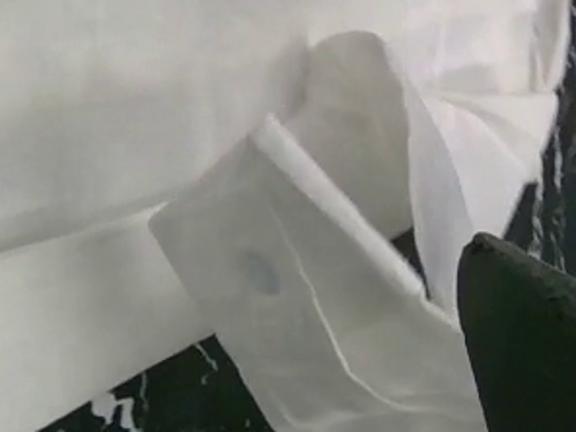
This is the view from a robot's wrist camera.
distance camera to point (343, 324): 22.8 cm
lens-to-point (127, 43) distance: 29.9 cm
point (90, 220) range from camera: 30.1 cm
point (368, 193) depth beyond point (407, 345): 17.4 cm
